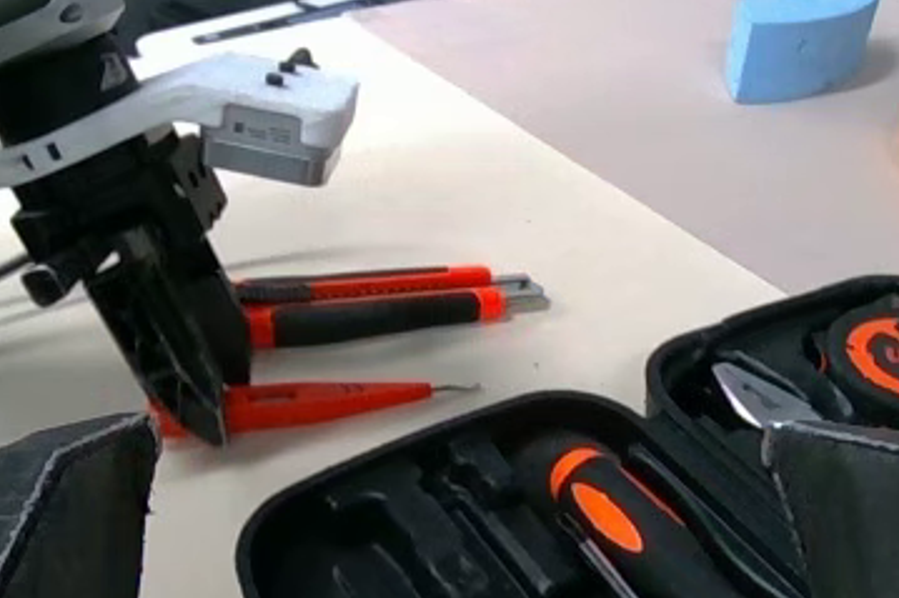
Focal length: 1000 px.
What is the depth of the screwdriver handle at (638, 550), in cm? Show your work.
Actual size: about 2.4 cm
Endpoints: (619, 572), (672, 512)
Size in pixels = sqrt((672 - 619)^2 + (572 - 512)^2) = 80 px
Distance from the camera = focal length * actual size / size in pixels = 1000 * 2.4 / 80 = 30.0 cm
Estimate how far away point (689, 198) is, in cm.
48.9
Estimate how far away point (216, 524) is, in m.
0.327
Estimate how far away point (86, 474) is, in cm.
8.1
